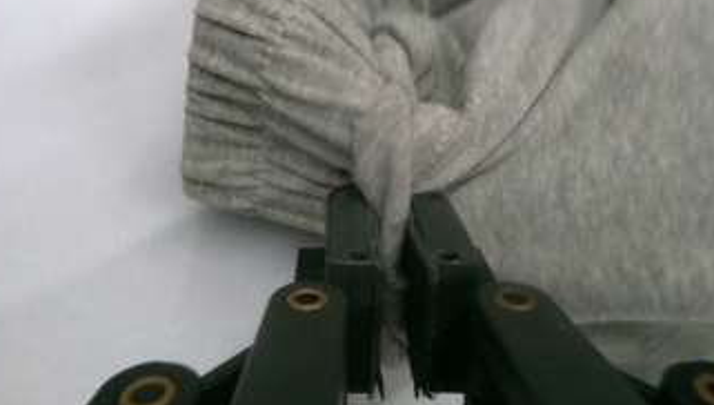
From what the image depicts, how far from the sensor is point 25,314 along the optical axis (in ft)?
0.34

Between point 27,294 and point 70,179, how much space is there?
0.101 feet

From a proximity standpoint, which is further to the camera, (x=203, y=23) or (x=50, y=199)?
(x=50, y=199)

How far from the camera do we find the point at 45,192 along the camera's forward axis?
0.387 feet

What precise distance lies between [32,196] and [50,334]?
0.04 m

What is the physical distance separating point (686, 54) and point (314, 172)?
94 millimetres

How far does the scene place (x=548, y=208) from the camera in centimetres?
10.5

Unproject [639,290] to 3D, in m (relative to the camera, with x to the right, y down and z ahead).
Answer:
(0.060, 0.019, 0.104)

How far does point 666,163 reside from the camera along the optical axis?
10.9 cm

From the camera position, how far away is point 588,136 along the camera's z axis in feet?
0.36

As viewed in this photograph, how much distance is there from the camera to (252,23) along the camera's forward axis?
0.10 meters

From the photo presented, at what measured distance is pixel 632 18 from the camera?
120mm

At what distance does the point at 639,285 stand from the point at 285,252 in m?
0.08

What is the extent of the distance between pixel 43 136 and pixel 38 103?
11 millimetres

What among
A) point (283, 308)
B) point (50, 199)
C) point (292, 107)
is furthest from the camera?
point (50, 199)

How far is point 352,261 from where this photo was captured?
2.95 inches

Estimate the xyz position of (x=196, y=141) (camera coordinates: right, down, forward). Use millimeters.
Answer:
(-34, -13, 100)

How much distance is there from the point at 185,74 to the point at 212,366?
0.09 metres

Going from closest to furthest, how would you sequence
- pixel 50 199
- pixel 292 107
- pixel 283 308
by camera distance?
pixel 283 308
pixel 292 107
pixel 50 199

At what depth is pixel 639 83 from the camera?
0.12 metres

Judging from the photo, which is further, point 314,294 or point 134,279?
point 134,279

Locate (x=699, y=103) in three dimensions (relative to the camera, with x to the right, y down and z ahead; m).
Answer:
(0.079, -0.023, 0.114)
